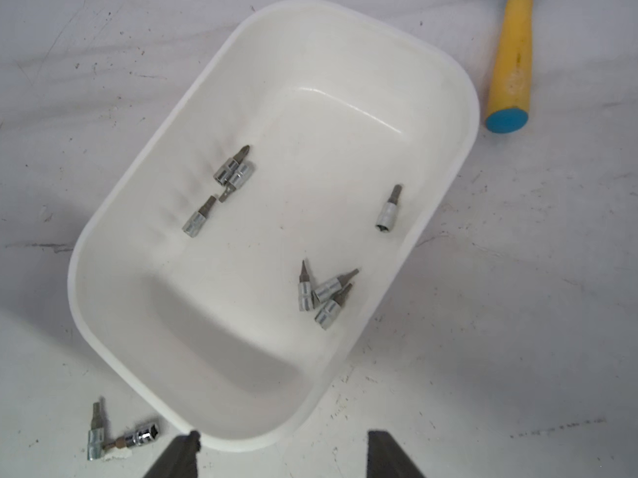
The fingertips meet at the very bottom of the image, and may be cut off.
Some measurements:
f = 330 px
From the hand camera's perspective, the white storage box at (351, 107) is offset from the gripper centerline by 7.4 cm up.
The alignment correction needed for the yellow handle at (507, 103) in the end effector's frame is 15.5 cm to the right and 7.9 cm up.
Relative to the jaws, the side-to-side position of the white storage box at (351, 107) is 5.5 cm to the right.
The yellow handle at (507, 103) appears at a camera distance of 22.5 cm.
